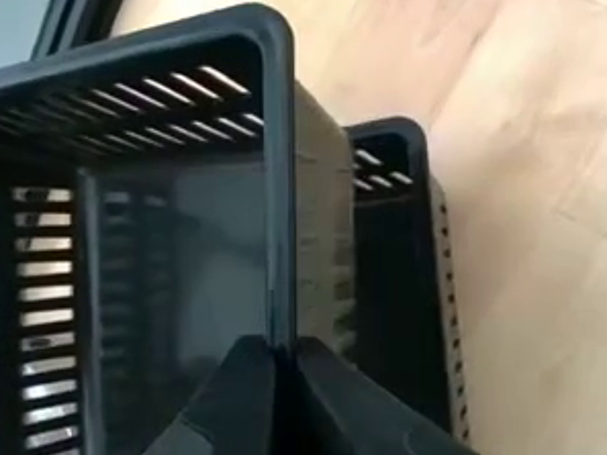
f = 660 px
1. Say which is nearer to the lens: the spot at pixel (223, 237) or the spot at pixel (581, 41).
the spot at pixel (223, 237)
2. Distance between the spot at pixel (39, 402) and the spot at pixel (223, 237) please
In centimeters, please.
around 7.0 cm
3. The black basket located at (101, 270) and the spot at pixel (291, 251): which of them is farther from the lens?
the black basket located at (101, 270)
4. Depth estimate for the spot at pixel (514, 413), please. In centimeters, please.
around 21.1 cm
